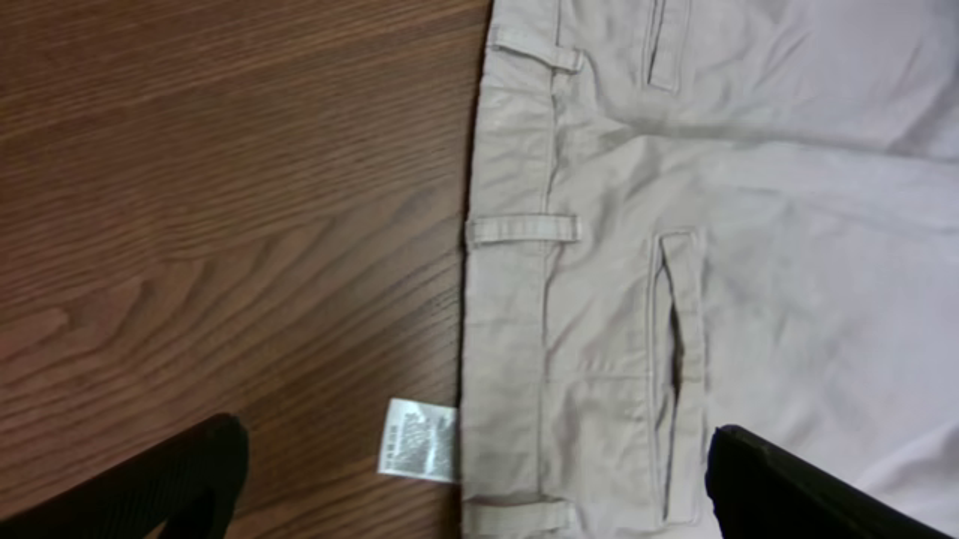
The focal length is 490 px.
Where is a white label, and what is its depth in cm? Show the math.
Location: (417, 449)
Edges: (384, 435), (455, 445)
Size in pixels = √((455 − 384)² + (445 − 435)²) = 72 px
Actual size ≈ 3.6 cm
Distance from the camera = focal length × actual size / size in pixels = 490 × 3.6 / 72 = 24.5 cm
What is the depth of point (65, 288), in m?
0.23
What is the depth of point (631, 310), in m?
0.27
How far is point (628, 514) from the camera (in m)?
0.25
